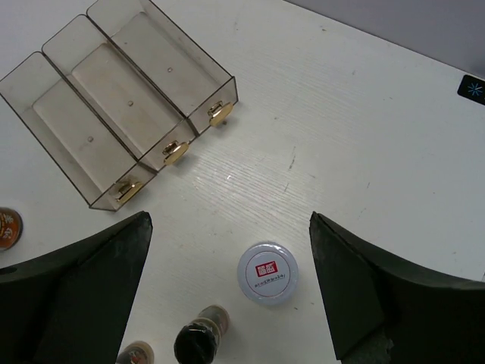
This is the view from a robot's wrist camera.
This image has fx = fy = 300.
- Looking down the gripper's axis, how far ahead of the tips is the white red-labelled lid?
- 43 mm
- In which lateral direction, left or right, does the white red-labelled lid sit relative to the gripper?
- Right
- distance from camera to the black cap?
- 277 mm
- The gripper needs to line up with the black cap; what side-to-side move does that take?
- Left 38 mm
